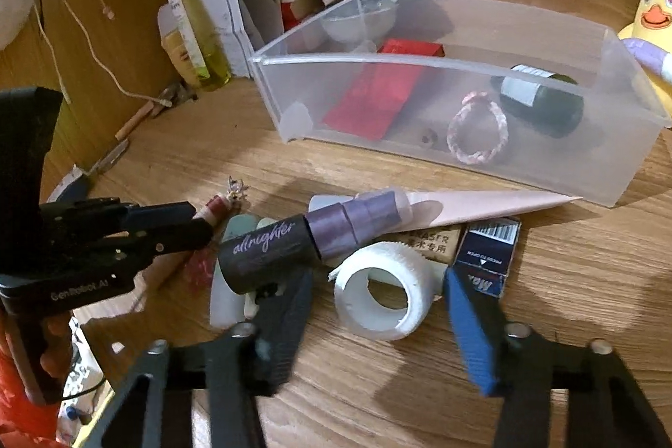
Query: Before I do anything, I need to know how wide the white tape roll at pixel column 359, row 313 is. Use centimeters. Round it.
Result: 4 cm.
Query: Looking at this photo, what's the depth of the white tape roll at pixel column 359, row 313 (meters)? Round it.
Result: 0.11 m.
